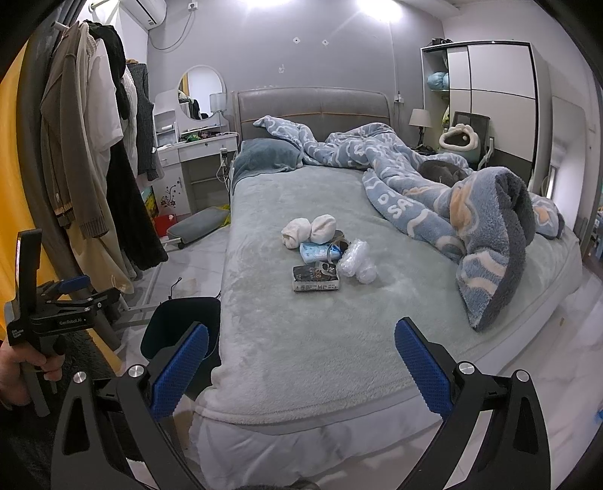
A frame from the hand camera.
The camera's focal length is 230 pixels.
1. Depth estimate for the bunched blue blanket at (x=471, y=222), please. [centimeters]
28.6
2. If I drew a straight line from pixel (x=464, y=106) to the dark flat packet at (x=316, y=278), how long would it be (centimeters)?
254.5
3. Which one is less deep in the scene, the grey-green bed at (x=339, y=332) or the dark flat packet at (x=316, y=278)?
grey-green bed
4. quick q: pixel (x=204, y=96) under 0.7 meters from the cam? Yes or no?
No
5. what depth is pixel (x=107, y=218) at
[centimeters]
52.9
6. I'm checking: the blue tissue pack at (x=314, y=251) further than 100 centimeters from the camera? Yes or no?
No
